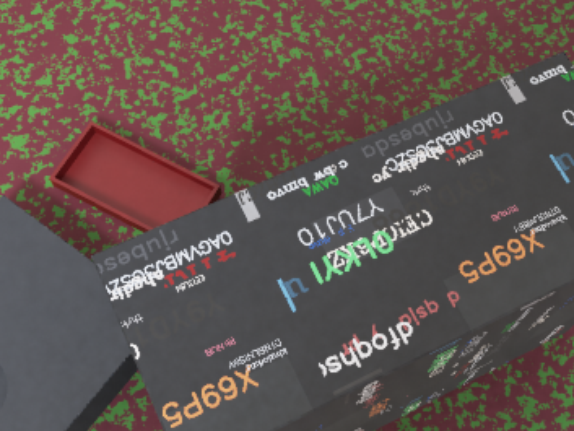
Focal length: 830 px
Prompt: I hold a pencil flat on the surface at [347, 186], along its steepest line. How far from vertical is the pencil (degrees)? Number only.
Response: 90

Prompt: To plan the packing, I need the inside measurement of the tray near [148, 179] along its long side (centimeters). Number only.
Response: 8.0

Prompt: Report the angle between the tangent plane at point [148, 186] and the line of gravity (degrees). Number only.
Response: 90

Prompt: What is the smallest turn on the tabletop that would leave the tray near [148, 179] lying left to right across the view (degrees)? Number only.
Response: 29

